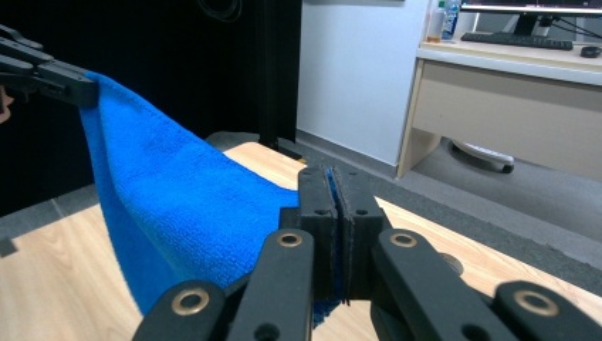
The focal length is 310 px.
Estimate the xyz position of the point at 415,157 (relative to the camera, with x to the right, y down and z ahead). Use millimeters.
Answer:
(682, -78, 1830)

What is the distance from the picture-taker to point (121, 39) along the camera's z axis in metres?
1.411

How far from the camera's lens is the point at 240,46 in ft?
5.840

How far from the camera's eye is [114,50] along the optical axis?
1.405m

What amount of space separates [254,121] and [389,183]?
938 millimetres

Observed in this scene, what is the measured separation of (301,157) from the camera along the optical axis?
1.994m

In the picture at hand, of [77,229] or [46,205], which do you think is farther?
[46,205]

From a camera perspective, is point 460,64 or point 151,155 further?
point 460,64

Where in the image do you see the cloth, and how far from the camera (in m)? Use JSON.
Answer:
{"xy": [185, 213], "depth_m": 0.150}

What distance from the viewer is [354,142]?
1897mm

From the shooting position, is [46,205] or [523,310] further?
[46,205]

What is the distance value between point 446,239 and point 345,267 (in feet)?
1.659

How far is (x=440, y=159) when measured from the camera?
1.943 metres

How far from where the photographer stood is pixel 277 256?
6.4 cm

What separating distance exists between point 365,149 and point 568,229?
102.8 centimetres

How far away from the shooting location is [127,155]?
0.630 feet

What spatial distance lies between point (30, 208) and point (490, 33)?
237.5cm

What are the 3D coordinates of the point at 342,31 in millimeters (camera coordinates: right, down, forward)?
(227, -738, 1644)
